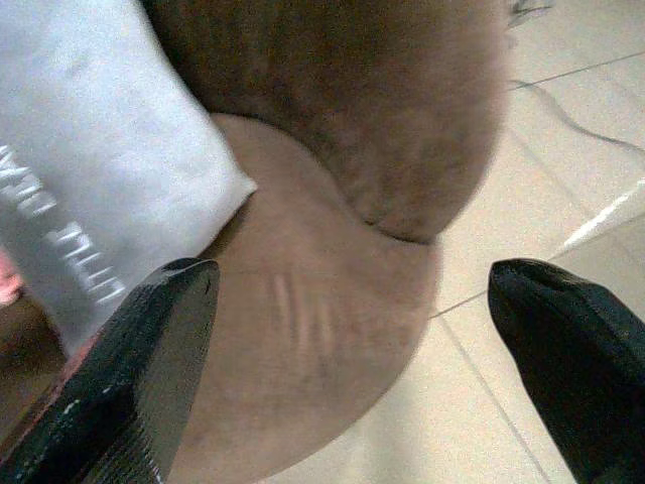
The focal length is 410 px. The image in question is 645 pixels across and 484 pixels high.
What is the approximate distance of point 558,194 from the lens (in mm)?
1017

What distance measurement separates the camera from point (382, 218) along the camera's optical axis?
18.14 inches

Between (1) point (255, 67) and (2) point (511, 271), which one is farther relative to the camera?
(1) point (255, 67)

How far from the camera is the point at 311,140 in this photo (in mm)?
509

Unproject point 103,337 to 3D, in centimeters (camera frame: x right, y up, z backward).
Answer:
(-3.4, -1.6, -6.5)

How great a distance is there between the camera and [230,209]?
0.420 m

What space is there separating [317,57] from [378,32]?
85 millimetres

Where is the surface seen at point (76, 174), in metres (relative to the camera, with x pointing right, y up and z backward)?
(-0.190, 0.050, -0.318)

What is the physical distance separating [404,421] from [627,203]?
812 millimetres

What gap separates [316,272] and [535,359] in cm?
35.4

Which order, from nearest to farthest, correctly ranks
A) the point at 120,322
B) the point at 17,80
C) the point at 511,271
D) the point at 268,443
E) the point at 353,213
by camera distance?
the point at 120,322 → the point at 511,271 → the point at 17,80 → the point at 268,443 → the point at 353,213

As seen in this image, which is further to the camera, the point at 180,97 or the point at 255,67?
the point at 255,67

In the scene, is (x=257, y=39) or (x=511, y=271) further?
(x=257, y=39)

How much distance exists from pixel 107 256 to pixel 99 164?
7.4 centimetres

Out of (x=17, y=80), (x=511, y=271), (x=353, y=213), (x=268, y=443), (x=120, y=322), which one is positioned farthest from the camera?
(x=353, y=213)

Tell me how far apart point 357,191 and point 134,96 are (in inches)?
9.51

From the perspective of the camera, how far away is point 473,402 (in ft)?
2.379

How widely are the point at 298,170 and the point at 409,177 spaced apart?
167 mm

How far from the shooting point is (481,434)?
698 millimetres

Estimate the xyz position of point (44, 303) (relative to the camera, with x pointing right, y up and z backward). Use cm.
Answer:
(-23.6, -5.5, -35.1)

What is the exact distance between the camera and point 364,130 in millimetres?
425

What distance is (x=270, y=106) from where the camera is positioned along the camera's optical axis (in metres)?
0.537

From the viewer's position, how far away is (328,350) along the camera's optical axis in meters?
0.396
